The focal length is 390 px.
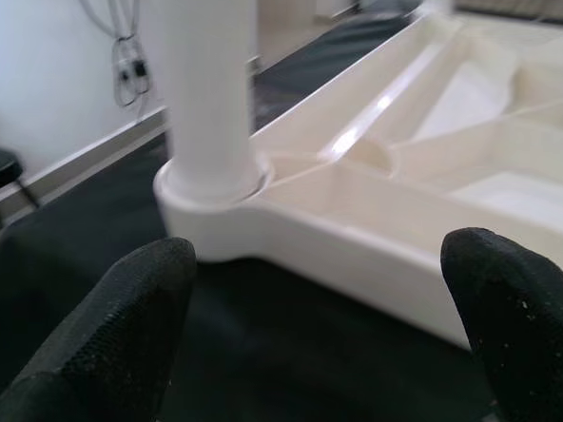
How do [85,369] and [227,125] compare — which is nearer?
[85,369]

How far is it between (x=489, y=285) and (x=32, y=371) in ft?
0.267

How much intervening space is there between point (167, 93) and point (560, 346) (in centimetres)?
13.3

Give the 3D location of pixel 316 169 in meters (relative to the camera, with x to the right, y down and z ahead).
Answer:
(0.017, -0.019, 0.180)

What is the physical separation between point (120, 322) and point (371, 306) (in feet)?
0.356

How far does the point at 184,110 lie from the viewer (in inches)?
5.56

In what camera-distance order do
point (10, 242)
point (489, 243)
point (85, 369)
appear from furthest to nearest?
point (10, 242)
point (489, 243)
point (85, 369)

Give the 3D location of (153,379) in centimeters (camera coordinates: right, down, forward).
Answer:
(-2.4, 3.1, 7.2)

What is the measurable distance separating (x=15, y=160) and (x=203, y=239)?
921 millimetres

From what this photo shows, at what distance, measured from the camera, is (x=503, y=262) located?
7.6 centimetres

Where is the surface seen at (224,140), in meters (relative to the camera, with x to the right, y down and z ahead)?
(-0.021, -0.027, 0.149)

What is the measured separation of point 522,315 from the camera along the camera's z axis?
0.218ft

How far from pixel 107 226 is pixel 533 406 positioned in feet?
0.623

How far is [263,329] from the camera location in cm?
14.9

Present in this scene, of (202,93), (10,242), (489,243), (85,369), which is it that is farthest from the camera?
(10,242)

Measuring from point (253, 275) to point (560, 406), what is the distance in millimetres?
122

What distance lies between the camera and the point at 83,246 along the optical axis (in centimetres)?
18.9

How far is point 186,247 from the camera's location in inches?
3.87

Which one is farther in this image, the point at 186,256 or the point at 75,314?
the point at 186,256

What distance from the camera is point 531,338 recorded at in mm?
65

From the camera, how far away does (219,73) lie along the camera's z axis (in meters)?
0.135

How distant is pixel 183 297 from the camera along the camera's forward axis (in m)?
0.090

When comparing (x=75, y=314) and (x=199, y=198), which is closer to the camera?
(x=75, y=314)
